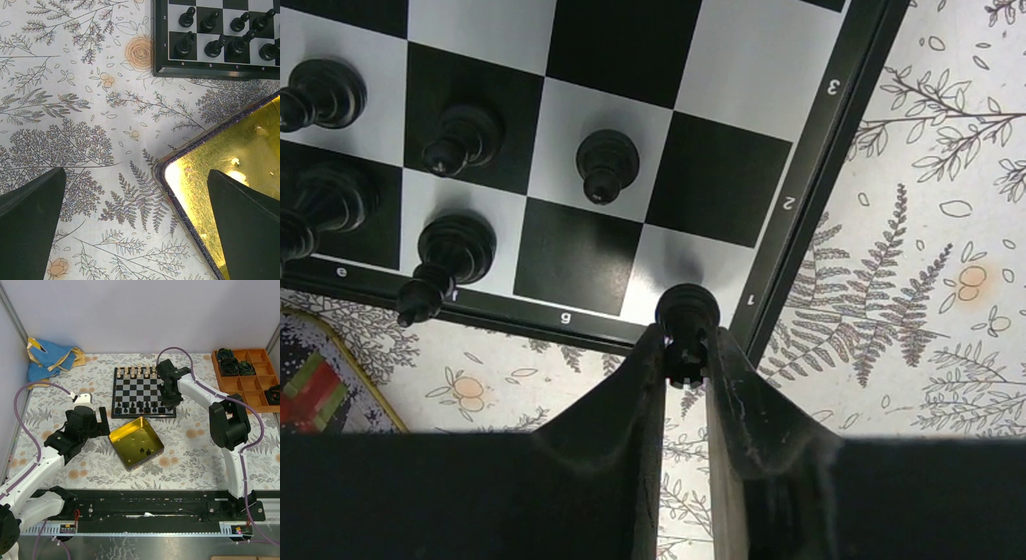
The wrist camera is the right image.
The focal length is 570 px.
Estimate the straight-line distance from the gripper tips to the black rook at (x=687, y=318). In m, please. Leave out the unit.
0.005
